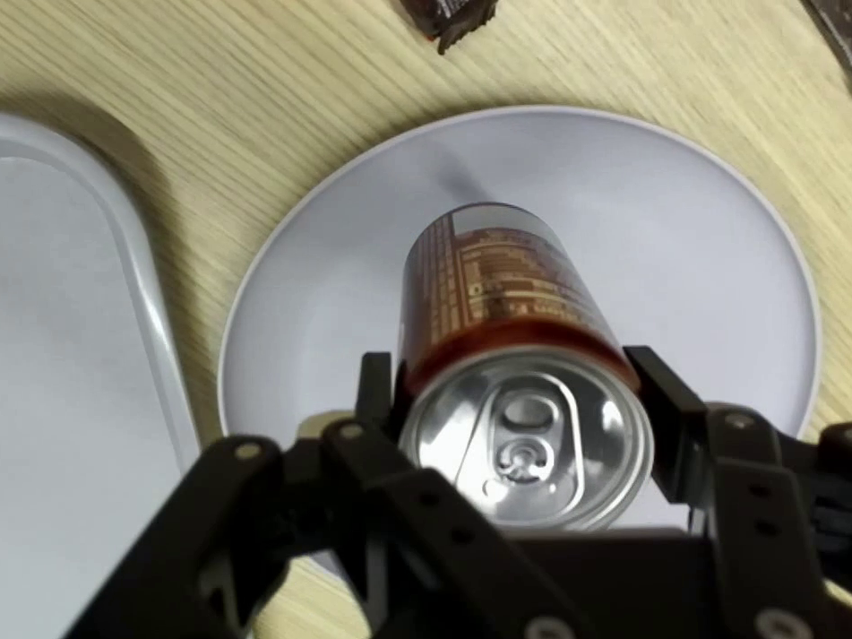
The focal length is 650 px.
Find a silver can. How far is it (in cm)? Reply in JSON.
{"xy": [526, 424], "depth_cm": 14.3}
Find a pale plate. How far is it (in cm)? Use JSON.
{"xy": [681, 247], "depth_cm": 27.5}
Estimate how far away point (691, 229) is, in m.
0.27
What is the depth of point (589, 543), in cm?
9.3
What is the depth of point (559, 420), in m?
0.14
